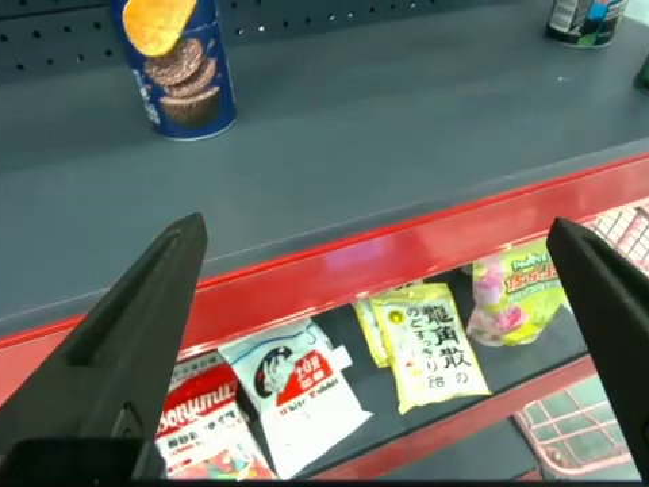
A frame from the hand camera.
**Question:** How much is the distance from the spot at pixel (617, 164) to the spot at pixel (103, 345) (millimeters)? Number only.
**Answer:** 333

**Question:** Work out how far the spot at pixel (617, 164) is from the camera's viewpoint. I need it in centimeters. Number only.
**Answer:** 29.8

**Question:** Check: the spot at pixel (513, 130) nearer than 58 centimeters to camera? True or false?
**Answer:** True

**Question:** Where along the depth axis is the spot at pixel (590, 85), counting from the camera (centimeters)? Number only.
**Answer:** 37.3

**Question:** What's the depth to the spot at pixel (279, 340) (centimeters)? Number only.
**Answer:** 62.3

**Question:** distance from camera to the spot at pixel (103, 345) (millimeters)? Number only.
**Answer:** 85

